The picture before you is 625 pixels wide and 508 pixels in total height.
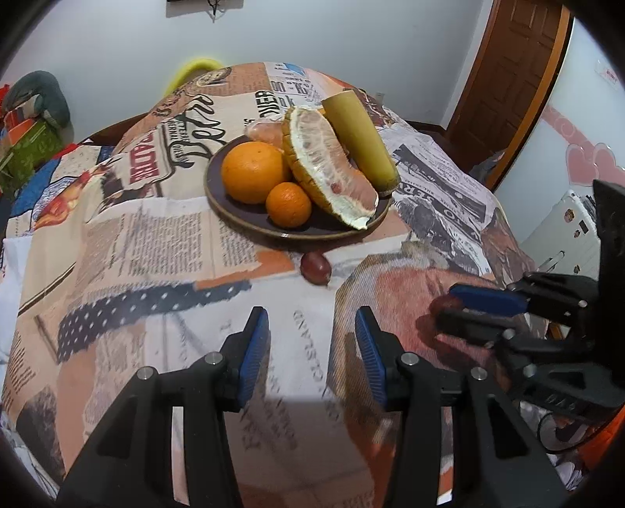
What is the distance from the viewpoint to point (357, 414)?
0.113 meters

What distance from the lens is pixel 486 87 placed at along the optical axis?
1257 mm

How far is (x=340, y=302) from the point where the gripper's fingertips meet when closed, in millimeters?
40

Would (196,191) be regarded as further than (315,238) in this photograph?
Yes

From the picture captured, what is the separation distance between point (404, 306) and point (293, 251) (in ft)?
0.318

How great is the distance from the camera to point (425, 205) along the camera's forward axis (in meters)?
0.249

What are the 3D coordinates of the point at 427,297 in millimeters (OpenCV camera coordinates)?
(91, 36, 175)

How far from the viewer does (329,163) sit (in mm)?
178

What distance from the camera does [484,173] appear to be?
136.1 centimetres

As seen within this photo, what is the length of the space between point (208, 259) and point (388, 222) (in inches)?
6.53

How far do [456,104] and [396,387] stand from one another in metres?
2.494

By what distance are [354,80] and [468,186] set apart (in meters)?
1.498

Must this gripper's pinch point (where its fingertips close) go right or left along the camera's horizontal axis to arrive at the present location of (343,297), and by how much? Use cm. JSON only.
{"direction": "right", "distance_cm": 2.1}

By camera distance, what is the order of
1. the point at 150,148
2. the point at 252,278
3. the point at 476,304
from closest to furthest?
the point at 476,304 → the point at 252,278 → the point at 150,148

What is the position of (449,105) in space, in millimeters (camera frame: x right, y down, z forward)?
(1309, -1410, 1725)

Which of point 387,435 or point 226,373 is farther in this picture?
point 387,435

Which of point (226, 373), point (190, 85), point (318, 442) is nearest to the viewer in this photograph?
point (226, 373)

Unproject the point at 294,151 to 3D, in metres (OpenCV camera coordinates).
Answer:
(-0.014, -0.074, 0.167)

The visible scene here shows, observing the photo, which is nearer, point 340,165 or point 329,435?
point 329,435

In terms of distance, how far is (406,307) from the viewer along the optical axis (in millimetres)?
167

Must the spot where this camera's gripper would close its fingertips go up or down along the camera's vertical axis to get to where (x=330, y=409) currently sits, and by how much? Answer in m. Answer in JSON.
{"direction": "down", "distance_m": 0.054}

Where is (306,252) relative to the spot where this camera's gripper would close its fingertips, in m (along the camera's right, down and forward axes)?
(-0.005, -0.035, 0.064)

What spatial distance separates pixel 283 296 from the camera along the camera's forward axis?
16.6 centimetres

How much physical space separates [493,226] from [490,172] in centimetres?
151.5

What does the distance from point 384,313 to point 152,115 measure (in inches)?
24.55

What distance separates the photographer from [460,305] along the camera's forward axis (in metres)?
0.143

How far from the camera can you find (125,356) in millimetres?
108
